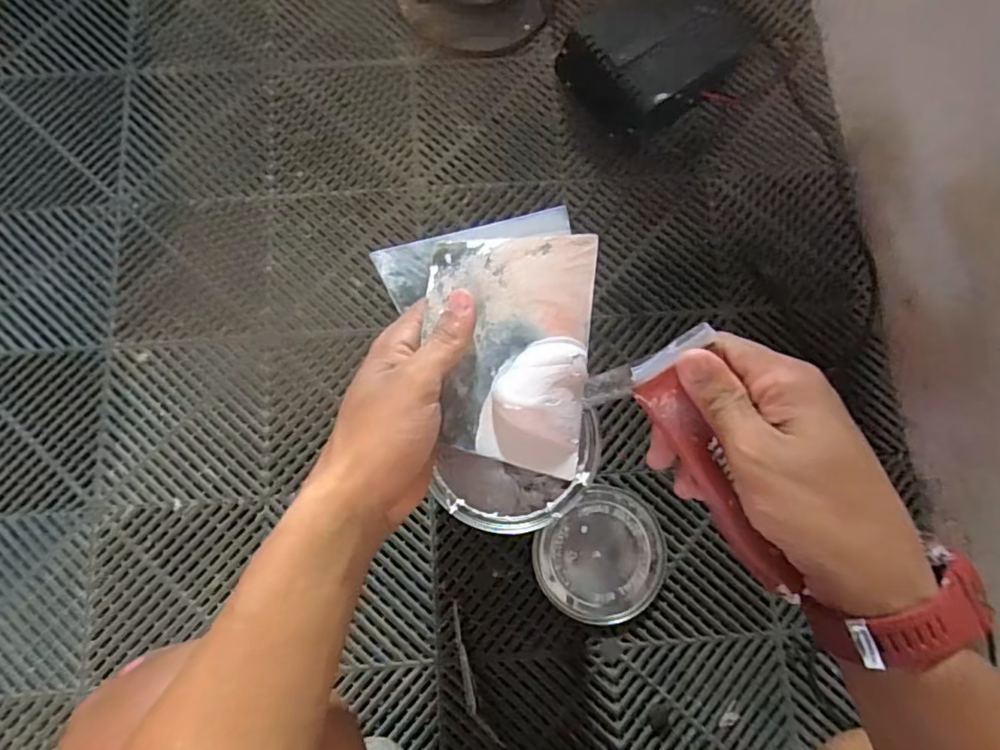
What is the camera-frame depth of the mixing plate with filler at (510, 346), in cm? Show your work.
Opposite edges: (517, 237), (517, 467)
Physical size across the line of sight ≈ 13.4 cm
Apparent size = 467 − 237 = 230 px
Focal length ≈ 580 px
Distance from the camera = focal length × physical size / apparent size = 580 × 13.4 / 230 = 33.8 cm
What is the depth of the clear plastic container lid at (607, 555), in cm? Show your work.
Opposite edges: (599, 484), (599, 626)
Physical size across the line of sight ≈ 17.0 cm
Apparent size = 626 − 484 = 142 px
Distance from the camera = focal length × physical size / apparent size = 580 × 17.0 / 142 = 69.4 cm
